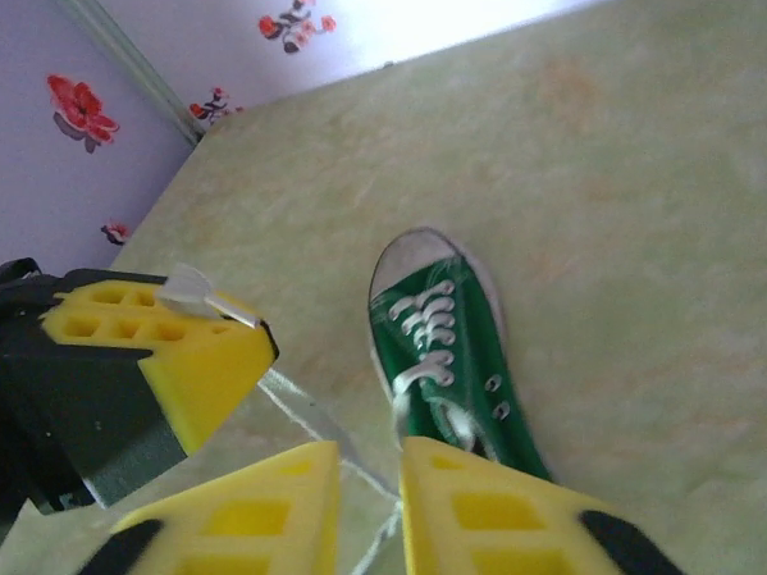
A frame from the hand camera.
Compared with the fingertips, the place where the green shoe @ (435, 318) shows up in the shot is higher.
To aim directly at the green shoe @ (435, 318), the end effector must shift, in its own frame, down.
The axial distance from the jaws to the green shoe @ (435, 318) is 19.0 centimeters.
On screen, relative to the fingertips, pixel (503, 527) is lower.
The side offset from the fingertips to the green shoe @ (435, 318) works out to 4.3 centimeters to the right.
